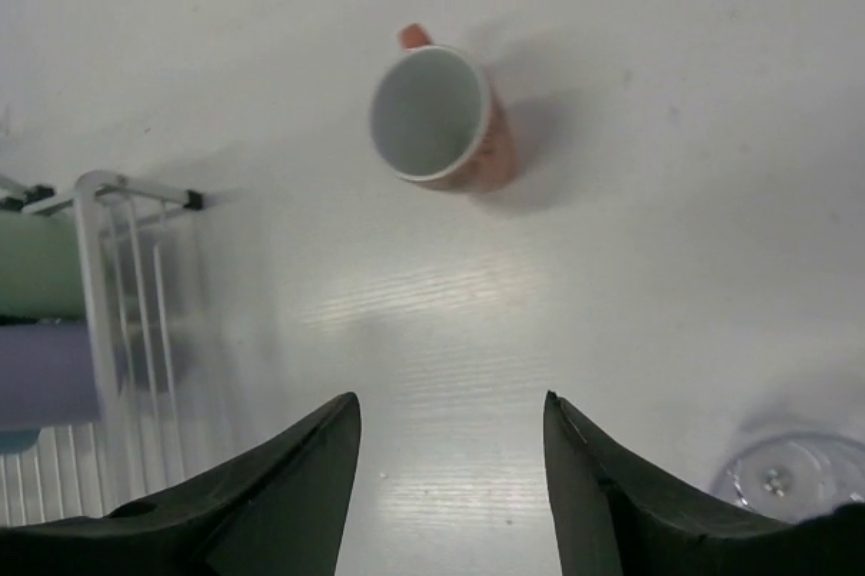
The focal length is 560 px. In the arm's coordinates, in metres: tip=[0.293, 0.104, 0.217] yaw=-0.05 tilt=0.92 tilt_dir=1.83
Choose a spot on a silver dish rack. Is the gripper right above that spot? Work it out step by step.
Silver dish rack: pixel (160, 432)
Going straight down, the gripper lands at: (589, 367)
Gap right in the image ≈ -0.353 m
Gap up in the image ≈ -0.064 m
Image right, in the arm's axes = (cos(yaw), sin(yaw)) = (cos(-0.05), sin(-0.05)) = (0.999, -0.050)
Image up, in the arm's axes = (-sin(yaw), cos(yaw)) = (0.050, 0.999)
Move = gap right · image right + gap up · image up = -0.353 · (0.999, -0.050) + (-0.064) · (0.050, 0.999) = (-0.356, -0.046) m
Goal = tip + move = (0.293, 0.104) + (-0.356, -0.046) = (-0.063, 0.058) m
Distance to move = √((-0.356)² + (-0.046)²) = 0.359 m
Lined up (within 0.02 m)? 0.359 ≥ 0.02, so no
